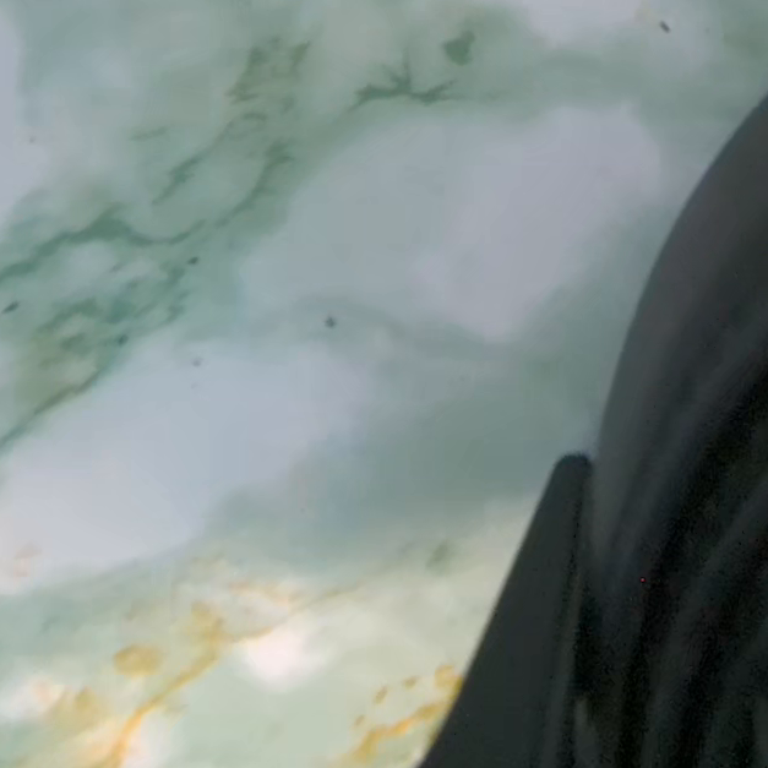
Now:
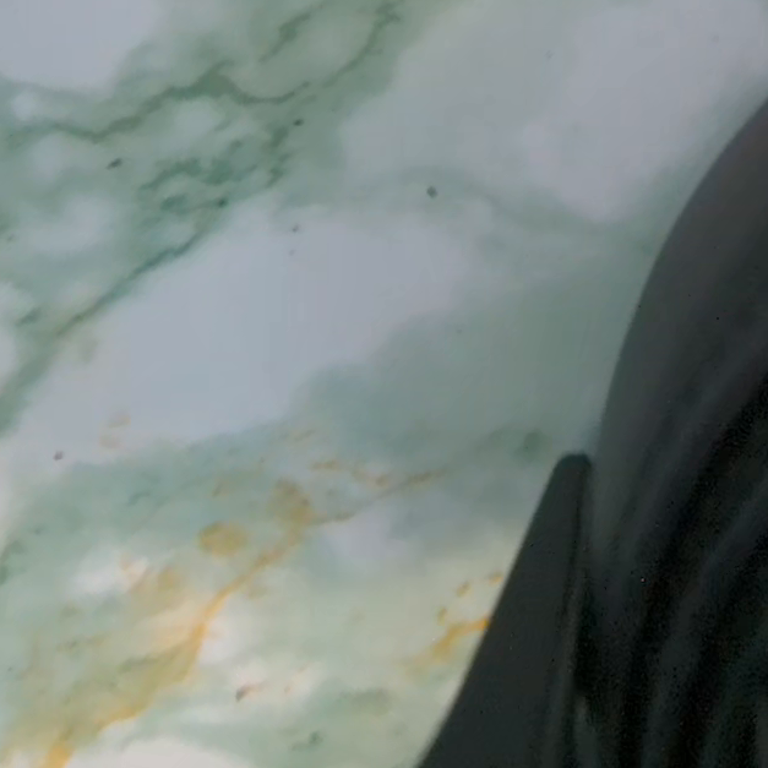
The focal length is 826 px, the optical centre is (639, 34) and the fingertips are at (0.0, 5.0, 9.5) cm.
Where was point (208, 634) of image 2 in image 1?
[128, 750]
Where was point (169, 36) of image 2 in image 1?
[60, 182]
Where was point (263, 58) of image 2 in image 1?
[156, 200]
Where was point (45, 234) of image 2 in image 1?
out of view
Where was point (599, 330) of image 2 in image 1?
[502, 442]
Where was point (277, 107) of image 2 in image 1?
[171, 247]
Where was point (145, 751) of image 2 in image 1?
out of view
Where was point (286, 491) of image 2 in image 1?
[200, 612]
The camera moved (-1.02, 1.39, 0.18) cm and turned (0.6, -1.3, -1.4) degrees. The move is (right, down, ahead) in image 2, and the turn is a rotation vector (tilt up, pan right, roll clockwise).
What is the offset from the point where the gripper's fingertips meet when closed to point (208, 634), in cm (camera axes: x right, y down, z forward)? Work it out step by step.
In image 1: (128, 750)
Lens distortion: small, but non-square pixels can throw off triangulation
Estimated depth ≈ 10.2 cm
Right of the camera ≈ -5.4 cm
Down from the camera ≈ 7.0 cm
From the fingertips = (right, down, depth) - fingertips = (-5.4, 7.0, 10.2) - (0.0, 5.0, 9.5) = (-5.4, 2.0, 0.7) cm
Is that point where the fingertips would close? no
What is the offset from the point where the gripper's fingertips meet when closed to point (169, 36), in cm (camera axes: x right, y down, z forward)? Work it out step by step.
In image 1: (60, 182)
Lens distortion: small
Corrected for the turn = (60, 182) rotated by (-0.6, 1.3, 1.4) degrees = (83, 175)
Disparity in y = 175 - 36 = 139 px
Pixels from centre = 175 - 34 = 141 px
Depth = (focal length × move down - pixels from centre × move ahead) / disparity = (826 × 1.39 - 141 × 0.18) / 139 = (1148.14 - 25.38) / 139 = 1122.76 / 139 = 8.1 cm
Right of the camera = (x - centre x) × depth / focal length = (169 - 639) × 8.1 / 826 = -4.6 cm
Down from the camera = (y - centre y) × depth / focal length = (36 - 34) × 8.1 / 826 = 0.0 cm
From the fingertips = (right, down, depth) - fingertips = (-4.6, 0.0, 8.1) - (0.0, 5.0, 9.5) = (-4.6, -5.0, -1.4) cm
Is that point where the fingertips would close? no
